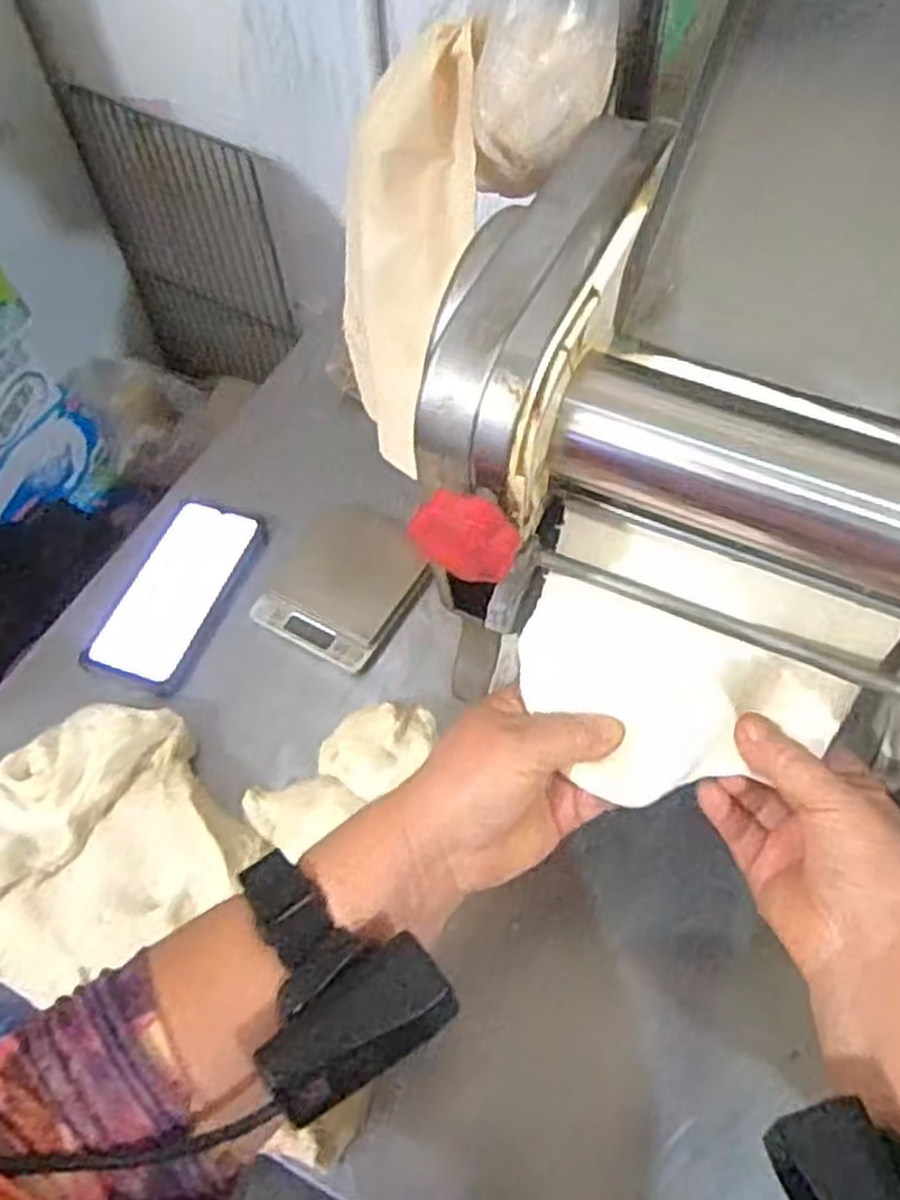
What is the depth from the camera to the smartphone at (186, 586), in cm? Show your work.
Edge pixels: (234, 511), (124, 677)
True size across the line of sight ~ 15.8 cm
Size in pixels = sqrt((234 - 124)**2 + (677 - 511)**2) = 199 px
Focal length ~ 860 px
Depth = focal length * true size / size in pixels = 860 * 15.8 / 199 = 68.3 cm
